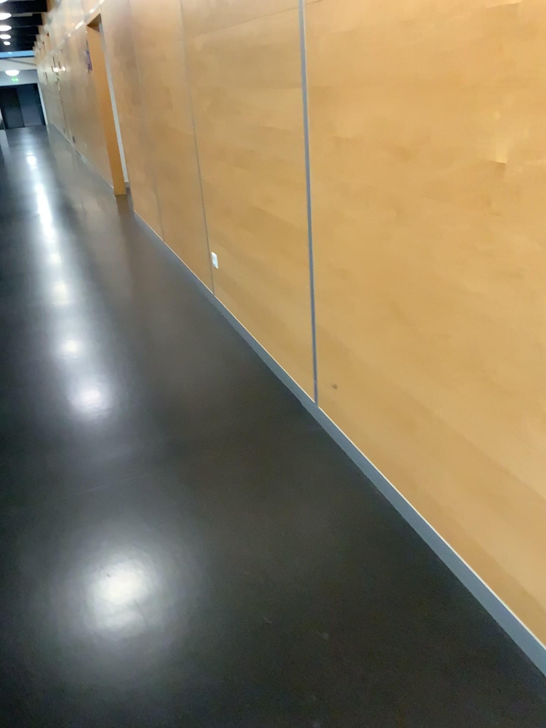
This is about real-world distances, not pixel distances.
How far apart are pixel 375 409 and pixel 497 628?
2.49 feet

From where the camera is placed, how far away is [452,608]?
5.50 ft

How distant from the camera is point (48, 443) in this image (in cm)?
258

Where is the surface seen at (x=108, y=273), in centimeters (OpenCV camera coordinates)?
(-132, -67, 488)

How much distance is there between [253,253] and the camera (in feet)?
9.82

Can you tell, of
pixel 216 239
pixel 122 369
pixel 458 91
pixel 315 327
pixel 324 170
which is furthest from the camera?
pixel 216 239

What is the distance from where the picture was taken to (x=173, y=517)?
210cm

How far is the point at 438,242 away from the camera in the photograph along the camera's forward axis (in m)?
1.53

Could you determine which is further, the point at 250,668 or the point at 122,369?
the point at 122,369

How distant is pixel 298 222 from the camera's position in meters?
2.36

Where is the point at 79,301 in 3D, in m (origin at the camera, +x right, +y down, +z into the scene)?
(-1.36, -0.39, 4.28)

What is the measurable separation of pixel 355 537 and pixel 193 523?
55 cm

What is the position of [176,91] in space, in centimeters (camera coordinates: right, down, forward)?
(-59, -165, 376)

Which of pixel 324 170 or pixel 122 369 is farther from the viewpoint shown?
pixel 122 369

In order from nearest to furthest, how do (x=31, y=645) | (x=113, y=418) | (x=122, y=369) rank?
(x=31, y=645) → (x=113, y=418) → (x=122, y=369)

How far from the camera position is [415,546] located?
1.89m

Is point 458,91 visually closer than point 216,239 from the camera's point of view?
Yes

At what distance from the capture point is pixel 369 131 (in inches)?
68.0

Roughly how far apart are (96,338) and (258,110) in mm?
1755

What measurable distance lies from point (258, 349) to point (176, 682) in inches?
77.1

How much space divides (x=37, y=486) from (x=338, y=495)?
1148mm

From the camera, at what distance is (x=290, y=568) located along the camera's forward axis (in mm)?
1852

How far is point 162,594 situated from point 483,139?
1493 mm
